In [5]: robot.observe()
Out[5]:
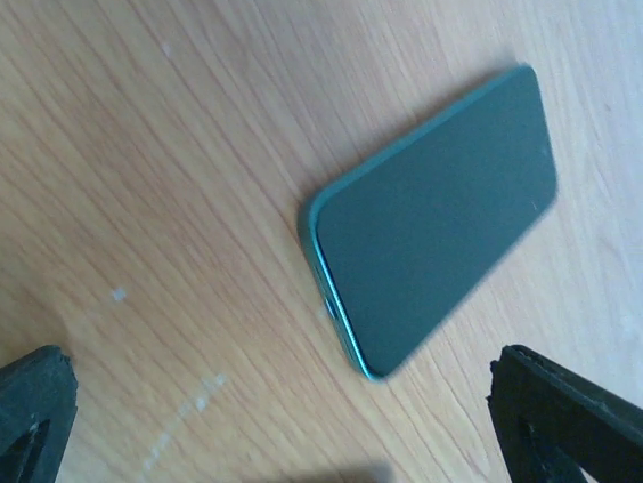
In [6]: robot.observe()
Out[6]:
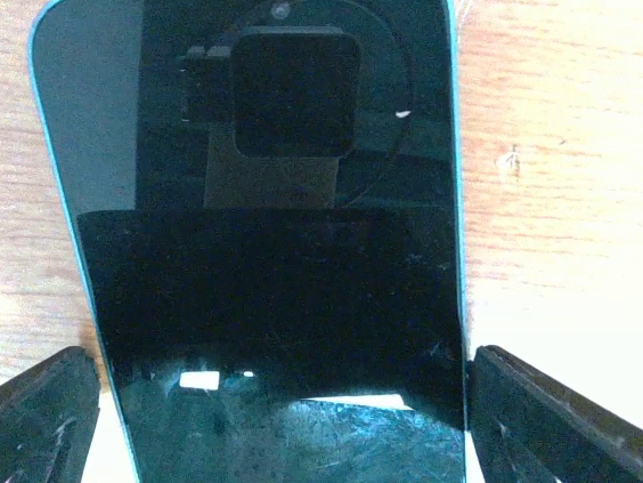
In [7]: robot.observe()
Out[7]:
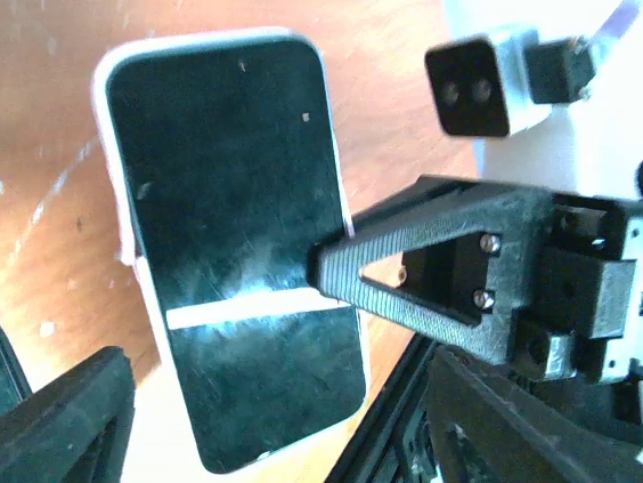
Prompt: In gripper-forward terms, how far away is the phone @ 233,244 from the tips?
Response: Roughly 5.7 centimeters

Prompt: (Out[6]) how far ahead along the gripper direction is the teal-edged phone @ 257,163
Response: Roughly 0.6 centimeters

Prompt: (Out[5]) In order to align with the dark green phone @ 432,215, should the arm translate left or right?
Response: Right

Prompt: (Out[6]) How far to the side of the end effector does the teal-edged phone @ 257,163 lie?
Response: Left: 0.5 centimeters

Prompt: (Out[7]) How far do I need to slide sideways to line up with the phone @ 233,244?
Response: Left: 1.6 centimeters

